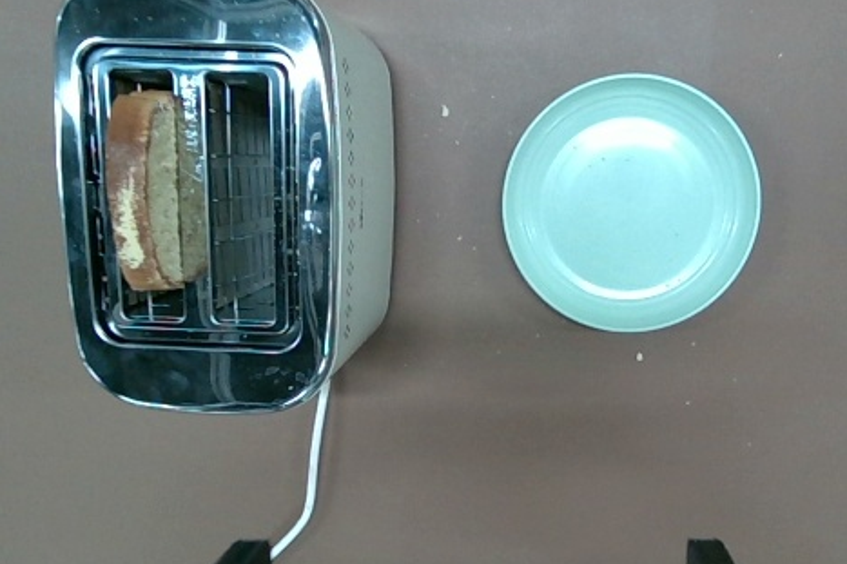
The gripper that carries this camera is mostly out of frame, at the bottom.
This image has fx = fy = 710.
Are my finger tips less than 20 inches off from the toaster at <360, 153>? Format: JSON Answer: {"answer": true}
